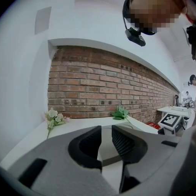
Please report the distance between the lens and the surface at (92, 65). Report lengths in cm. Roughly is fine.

about 51 centimeters

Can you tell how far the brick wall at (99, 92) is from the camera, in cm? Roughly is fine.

about 54 centimeters

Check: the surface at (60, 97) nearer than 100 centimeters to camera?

yes

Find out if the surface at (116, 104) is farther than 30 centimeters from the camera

yes

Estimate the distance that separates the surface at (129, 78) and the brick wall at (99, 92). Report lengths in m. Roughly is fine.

about 0.41 meters

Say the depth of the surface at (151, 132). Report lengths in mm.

about 235 millimeters

